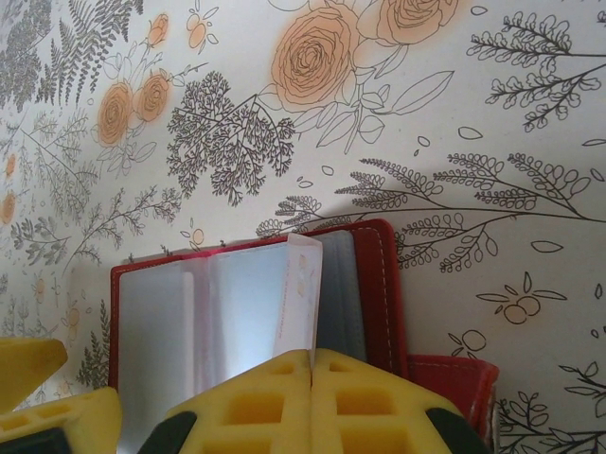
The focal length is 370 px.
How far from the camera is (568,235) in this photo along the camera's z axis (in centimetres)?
9.0

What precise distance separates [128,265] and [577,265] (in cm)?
19.5

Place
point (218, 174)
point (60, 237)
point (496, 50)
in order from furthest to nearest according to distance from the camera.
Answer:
point (60, 237) > point (218, 174) > point (496, 50)

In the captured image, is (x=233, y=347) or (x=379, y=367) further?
(x=233, y=347)

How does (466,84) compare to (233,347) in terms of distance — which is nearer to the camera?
(466,84)

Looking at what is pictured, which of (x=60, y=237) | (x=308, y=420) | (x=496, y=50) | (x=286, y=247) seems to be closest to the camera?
(x=308, y=420)

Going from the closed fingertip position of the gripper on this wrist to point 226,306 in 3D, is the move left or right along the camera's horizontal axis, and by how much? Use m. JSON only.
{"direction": "left", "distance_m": 0.033}

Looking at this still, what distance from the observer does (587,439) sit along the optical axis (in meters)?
0.084

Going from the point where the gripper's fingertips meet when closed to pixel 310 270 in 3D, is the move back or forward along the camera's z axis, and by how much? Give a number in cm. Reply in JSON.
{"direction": "forward", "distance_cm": 2.4}

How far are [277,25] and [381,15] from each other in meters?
0.048

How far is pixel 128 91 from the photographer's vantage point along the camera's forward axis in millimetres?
219

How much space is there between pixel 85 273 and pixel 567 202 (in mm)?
246

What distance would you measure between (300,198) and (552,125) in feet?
0.263

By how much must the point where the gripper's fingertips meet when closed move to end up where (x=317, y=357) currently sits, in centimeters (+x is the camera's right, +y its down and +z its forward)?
(0.2, -0.6, -1.0)

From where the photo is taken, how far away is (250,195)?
0.153m

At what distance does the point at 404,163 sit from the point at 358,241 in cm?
2.9

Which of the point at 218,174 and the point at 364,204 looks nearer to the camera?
the point at 364,204

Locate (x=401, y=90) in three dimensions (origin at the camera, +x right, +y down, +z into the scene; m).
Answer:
(0.031, -0.044, 0.119)

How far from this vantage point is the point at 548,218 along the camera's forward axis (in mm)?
92

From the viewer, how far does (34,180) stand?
290mm

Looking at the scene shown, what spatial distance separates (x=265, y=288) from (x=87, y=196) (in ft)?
0.541

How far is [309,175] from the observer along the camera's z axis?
0.137 meters

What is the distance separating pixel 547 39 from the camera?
0.316ft

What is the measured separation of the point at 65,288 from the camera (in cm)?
24.1

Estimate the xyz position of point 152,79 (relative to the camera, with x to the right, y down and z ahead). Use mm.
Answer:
(-85, -82, 205)

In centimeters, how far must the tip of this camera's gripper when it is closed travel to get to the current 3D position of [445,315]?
4.1

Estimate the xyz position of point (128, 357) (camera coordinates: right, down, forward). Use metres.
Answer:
(-0.090, 0.067, 0.187)
